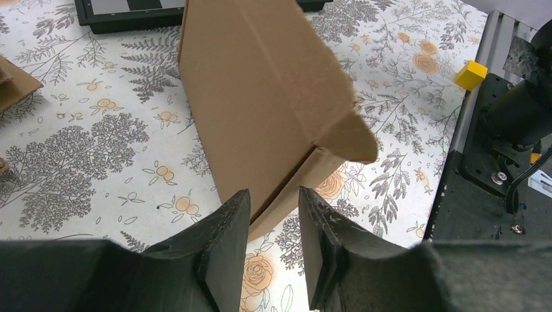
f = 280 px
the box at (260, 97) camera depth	16.9 cm
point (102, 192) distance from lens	22.6 cm
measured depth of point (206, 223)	9.3 cm
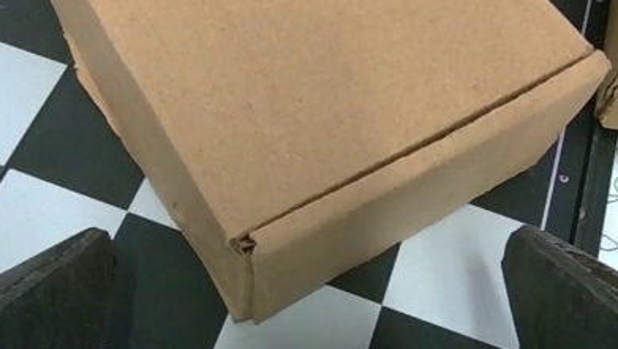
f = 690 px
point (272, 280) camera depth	14.4 cm
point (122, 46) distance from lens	14.4 cm
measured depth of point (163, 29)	14.7 cm
